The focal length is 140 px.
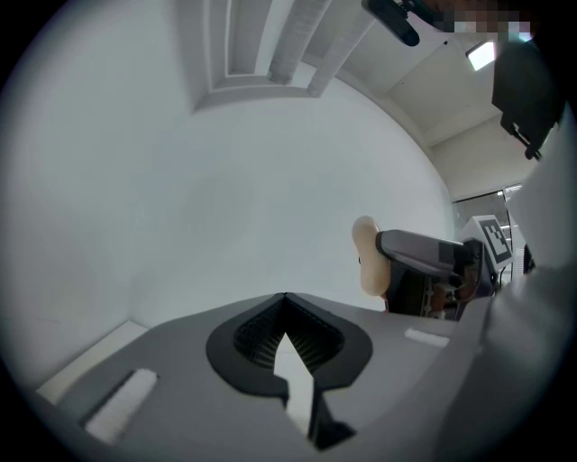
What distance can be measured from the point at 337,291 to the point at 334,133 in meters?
0.719

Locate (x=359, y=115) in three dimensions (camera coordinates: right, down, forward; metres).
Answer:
(0.455, -0.725, 0.650)

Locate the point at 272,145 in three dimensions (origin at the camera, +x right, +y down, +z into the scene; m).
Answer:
(-0.056, -0.323, 0.474)

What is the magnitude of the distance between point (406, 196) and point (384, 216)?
0.928 feet

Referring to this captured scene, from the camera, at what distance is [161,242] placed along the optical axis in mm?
328

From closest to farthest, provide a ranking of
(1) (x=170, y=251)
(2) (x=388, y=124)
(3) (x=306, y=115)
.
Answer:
(1) (x=170, y=251)
(3) (x=306, y=115)
(2) (x=388, y=124)

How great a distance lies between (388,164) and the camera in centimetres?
63.4

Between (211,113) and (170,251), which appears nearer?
(170,251)

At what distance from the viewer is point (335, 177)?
0.531 meters

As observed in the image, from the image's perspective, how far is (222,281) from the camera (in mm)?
372

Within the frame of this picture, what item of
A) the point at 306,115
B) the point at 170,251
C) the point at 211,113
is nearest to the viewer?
the point at 170,251

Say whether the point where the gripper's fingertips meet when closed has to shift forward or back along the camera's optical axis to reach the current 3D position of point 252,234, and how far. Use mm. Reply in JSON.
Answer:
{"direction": "forward", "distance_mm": 305}

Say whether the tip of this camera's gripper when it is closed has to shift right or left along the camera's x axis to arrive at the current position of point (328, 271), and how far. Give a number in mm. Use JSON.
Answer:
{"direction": "right", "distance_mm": 142}

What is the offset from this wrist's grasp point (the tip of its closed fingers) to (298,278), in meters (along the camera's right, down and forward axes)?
(0.031, 0.110, 0.329)

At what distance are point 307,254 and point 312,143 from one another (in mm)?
469

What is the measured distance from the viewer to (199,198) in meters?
0.378

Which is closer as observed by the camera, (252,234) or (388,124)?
(252,234)

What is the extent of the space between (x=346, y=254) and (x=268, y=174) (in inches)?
16.42

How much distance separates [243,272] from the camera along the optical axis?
39.3 centimetres

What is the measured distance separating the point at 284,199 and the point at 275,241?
14.5 cm

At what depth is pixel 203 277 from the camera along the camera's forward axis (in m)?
0.357

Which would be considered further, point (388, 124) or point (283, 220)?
point (388, 124)

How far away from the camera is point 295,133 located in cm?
51.4

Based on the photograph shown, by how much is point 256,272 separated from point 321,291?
241 mm

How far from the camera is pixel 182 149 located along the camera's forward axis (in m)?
0.369

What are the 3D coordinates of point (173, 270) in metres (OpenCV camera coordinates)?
(-0.342, 0.123, 0.332)

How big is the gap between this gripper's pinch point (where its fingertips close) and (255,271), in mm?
321
